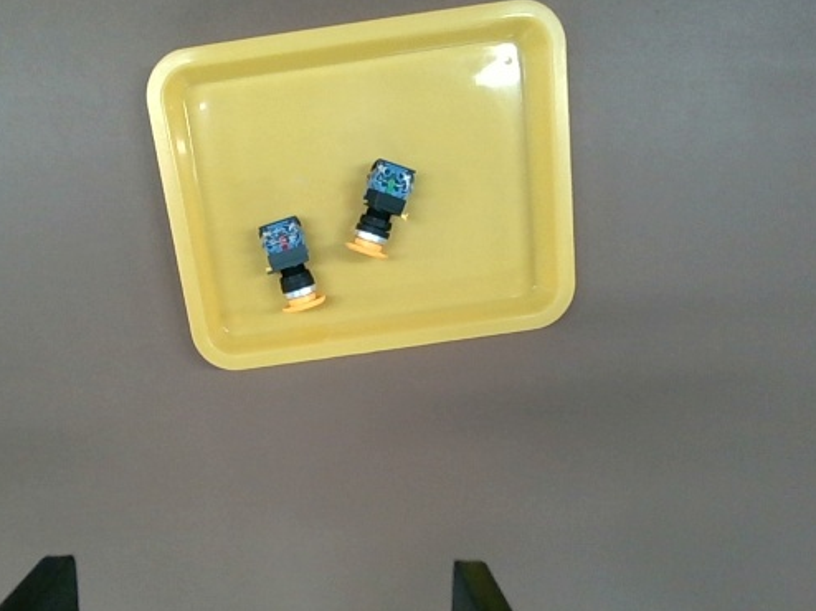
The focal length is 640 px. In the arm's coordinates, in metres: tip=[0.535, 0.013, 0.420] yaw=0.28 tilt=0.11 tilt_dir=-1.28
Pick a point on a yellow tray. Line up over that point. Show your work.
Yellow tray: at (273, 124)
Going straight down, the gripper lands at: (295, 308)
Gap right in the picture: about -0.016 m
Gap up in the picture: about 0.152 m
Picture right, in the arm's axes = (cos(yaw), sin(yaw)) = (cos(0.28), sin(0.28)) = (0.961, 0.276)
Picture up, in the arm's axes = (-sin(yaw), cos(yaw)) = (-0.276, 0.961)
Move = gap right * picture right + gap up * picture up = -0.016 * (0.961, 0.276) + 0.152 * (-0.276, 0.961) = (-0.057, 0.142) m
New position = tip + move = (0.535, 0.013) + (-0.057, 0.142) = (0.478, 0.155) m
Distance to move = sqrt((-0.057)^2 + 0.142^2) = 0.153 m
Lined up to begin with (within 0.02 m)? 0.153 >= 0.02, so no
